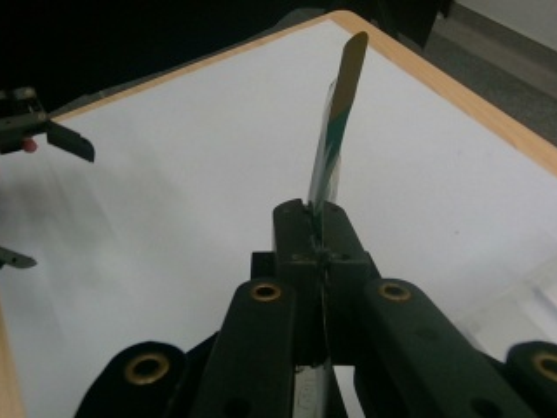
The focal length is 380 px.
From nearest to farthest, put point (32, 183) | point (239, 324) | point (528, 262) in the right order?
point (239, 324), point (528, 262), point (32, 183)

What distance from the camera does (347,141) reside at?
0.412 metres

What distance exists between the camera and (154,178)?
388 mm

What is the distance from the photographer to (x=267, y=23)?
1.402 metres

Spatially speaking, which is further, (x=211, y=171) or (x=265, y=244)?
(x=211, y=171)

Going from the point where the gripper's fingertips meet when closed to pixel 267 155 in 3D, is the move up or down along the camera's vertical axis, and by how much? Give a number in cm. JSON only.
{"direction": "up", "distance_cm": 6.5}

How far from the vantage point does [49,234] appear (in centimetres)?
35.1

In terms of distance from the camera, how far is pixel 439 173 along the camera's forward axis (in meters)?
0.384

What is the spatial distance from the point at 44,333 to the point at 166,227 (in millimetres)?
130

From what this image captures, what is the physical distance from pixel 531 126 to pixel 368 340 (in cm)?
152.5

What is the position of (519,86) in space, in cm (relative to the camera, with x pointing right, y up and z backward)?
(89.6, 45.7, -141.2)

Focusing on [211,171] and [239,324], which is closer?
[239,324]

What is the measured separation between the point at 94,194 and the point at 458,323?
0.350 metres

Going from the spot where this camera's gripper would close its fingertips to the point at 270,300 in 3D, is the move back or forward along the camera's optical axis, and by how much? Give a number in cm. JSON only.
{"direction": "back", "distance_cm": 4.3}

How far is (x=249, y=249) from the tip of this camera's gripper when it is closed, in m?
0.231

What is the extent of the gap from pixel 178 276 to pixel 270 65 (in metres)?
0.306

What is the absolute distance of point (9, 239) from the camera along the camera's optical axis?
0.349 metres

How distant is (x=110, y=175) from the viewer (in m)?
0.391

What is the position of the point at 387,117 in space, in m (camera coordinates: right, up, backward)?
(0.123, 0.104, -0.431)

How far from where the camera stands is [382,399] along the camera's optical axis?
0.202 ft

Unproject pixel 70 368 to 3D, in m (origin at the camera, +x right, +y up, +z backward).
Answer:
(-0.160, -0.122, -0.284)

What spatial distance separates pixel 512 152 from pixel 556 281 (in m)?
0.151

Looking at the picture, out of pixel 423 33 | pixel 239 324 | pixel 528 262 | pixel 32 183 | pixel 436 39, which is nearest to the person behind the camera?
pixel 239 324

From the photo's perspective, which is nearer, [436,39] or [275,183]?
[275,183]

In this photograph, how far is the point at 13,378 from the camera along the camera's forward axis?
28.3cm

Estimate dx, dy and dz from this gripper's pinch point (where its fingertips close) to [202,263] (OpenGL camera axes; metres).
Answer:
(-0.074, -0.040, -0.220)

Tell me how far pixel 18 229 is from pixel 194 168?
0.581 ft
